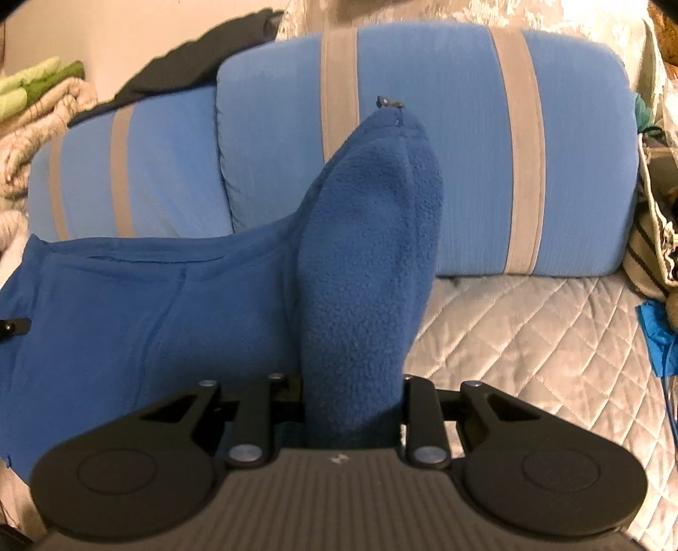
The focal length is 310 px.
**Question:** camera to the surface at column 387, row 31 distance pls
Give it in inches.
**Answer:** Approximately 11.2 in.

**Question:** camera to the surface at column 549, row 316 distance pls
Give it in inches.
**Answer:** Approximately 11.9 in.

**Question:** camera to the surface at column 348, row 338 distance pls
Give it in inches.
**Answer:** Approximately 3.6 in.

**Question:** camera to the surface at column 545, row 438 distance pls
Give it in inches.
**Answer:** Approximately 2.1 in.

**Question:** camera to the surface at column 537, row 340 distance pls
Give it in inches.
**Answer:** Approximately 11.2 in.

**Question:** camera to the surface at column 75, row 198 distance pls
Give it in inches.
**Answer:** Approximately 16.7 in.

